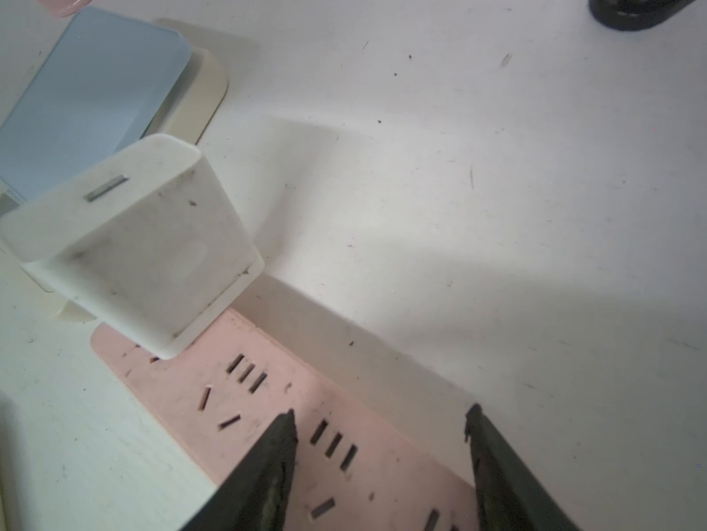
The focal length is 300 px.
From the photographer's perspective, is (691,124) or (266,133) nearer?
(691,124)

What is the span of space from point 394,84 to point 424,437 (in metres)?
0.155

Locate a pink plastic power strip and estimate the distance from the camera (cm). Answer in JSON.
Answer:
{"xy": [273, 396], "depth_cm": 10.7}

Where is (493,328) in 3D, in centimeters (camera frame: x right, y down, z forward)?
(5.6, 2.3, 11.3)

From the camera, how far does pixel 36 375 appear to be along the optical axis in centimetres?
19.2

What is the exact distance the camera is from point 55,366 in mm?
189

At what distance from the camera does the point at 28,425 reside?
18.5cm

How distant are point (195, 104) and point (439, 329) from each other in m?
0.190

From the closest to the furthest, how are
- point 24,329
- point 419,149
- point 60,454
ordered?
point 419,149
point 60,454
point 24,329

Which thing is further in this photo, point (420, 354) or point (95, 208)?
point (420, 354)

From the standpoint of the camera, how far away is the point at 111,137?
0.550 ft

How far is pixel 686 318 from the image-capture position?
92mm

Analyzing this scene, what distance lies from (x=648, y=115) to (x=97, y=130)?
264mm

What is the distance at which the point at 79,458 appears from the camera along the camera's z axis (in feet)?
0.550

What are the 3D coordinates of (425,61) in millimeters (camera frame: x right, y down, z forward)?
(38, -98, 150)

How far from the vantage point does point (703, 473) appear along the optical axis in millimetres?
83

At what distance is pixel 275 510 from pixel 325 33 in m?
0.213

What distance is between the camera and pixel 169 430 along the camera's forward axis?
110 millimetres
